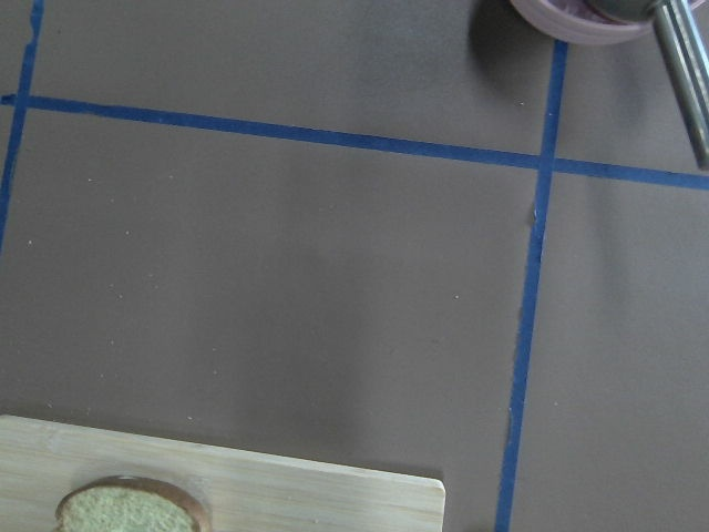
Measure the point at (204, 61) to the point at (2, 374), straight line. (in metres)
They're about 0.285 metres apart.
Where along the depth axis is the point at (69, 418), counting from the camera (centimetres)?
Around 38.6 centimetres.
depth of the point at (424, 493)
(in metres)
Depth: 0.358 metres.
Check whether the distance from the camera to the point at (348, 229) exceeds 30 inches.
Nope.
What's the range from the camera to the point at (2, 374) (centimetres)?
About 39.0 centimetres.
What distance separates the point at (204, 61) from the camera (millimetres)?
I'd say 391 millimetres.
